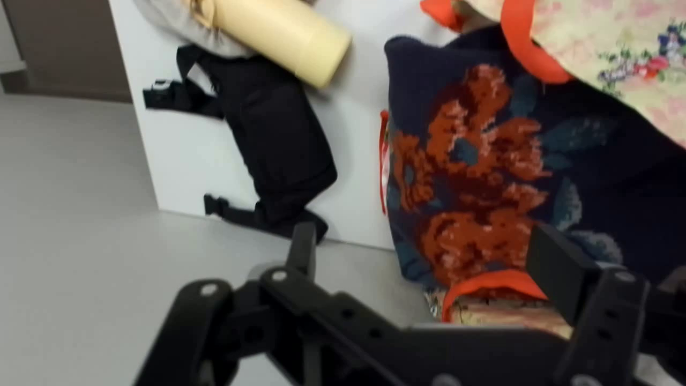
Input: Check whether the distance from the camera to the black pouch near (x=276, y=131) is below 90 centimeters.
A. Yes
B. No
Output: A
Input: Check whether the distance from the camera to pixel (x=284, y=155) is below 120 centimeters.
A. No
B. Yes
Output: B
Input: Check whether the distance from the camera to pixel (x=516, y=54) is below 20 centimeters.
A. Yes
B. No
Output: B
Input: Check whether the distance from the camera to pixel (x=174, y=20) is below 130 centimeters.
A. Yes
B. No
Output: A
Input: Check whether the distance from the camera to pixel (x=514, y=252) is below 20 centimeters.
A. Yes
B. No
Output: B
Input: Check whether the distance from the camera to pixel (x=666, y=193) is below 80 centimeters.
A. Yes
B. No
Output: A
